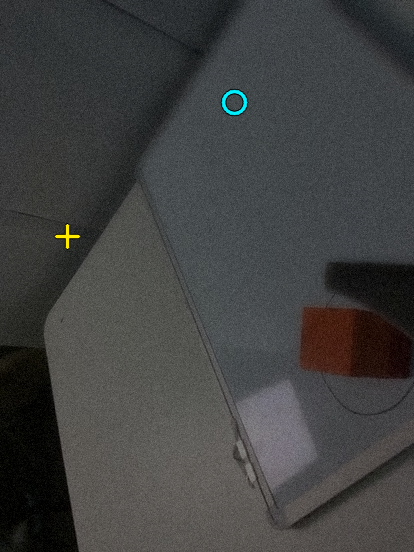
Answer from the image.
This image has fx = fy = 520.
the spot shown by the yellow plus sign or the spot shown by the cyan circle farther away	the spot shown by the yellow plus sign
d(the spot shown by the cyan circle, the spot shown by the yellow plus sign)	45.7 centimeters
